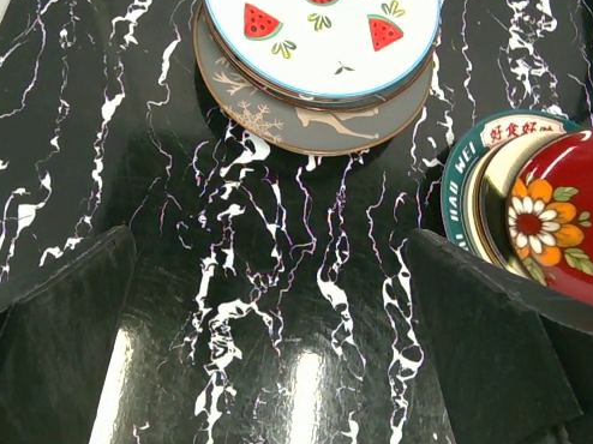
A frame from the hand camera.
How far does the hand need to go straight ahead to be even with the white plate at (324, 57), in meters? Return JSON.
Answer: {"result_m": 0.245}
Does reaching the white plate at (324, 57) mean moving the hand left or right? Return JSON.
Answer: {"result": "right"}
